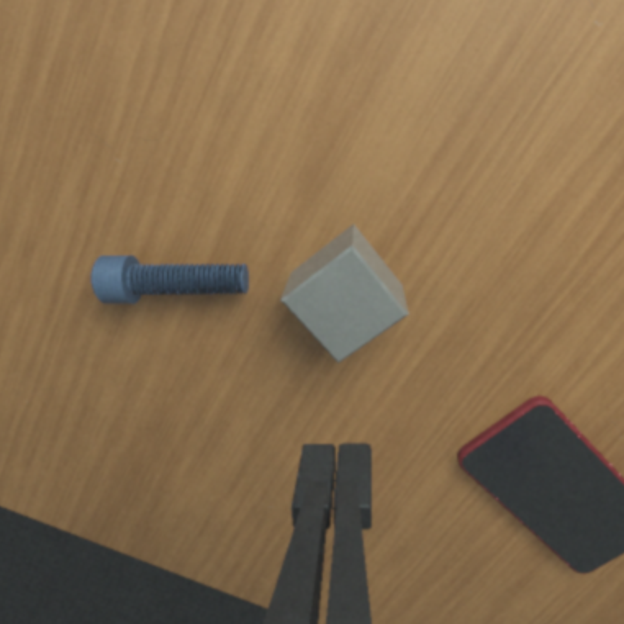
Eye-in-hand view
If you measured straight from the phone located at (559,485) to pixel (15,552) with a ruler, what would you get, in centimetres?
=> About 148 centimetres, straight-line.
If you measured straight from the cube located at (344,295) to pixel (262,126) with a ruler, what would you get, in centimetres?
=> About 9 centimetres, straight-line.
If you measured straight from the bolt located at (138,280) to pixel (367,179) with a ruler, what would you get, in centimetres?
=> About 12 centimetres, straight-line.
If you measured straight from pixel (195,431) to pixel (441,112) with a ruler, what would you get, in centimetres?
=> About 23 centimetres, straight-line.
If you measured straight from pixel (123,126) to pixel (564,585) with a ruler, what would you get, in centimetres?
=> About 40 centimetres, straight-line.
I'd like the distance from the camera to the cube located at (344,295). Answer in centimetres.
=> I'd say 23 centimetres.
